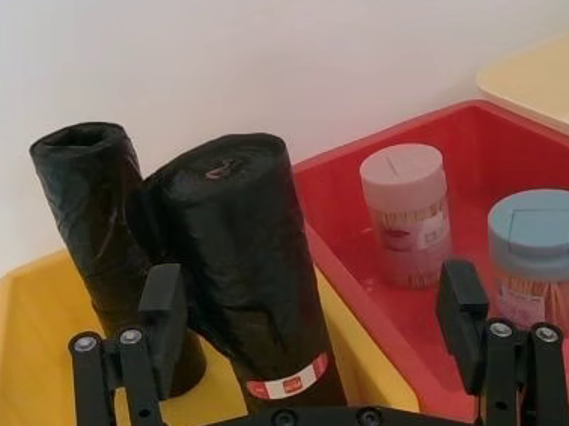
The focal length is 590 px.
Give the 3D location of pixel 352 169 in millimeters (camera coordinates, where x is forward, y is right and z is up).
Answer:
(444, 51, 32)

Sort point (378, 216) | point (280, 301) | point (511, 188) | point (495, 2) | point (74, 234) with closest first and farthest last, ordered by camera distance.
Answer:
1. point (280, 301)
2. point (74, 234)
3. point (378, 216)
4. point (511, 188)
5. point (495, 2)

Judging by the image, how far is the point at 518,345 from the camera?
0.485 feet

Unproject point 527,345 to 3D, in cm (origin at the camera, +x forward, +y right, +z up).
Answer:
(14.8, 6.2, -3.4)

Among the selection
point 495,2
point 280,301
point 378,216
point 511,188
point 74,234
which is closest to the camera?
point 280,301

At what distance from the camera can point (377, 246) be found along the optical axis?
401 millimetres

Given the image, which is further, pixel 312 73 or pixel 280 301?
pixel 312 73

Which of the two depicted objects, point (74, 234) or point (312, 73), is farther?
point (312, 73)

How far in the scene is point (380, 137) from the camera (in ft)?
1.49

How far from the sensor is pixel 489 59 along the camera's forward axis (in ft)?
1.78

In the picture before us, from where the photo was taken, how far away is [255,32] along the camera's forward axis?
44.5cm

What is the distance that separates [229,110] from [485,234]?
21.1 centimetres

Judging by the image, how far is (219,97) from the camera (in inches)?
17.72

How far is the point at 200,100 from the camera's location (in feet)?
1.46

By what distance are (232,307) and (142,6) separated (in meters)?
0.27

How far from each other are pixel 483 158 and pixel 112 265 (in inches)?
11.47

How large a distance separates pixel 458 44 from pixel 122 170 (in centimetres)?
35.1

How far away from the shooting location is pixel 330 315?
0.910 ft

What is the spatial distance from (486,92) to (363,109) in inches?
4.01

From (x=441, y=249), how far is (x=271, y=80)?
0.18 meters

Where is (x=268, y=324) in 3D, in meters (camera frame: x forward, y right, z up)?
(0.222, -0.006, -0.042)

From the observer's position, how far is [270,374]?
234 millimetres

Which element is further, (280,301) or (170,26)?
(170,26)
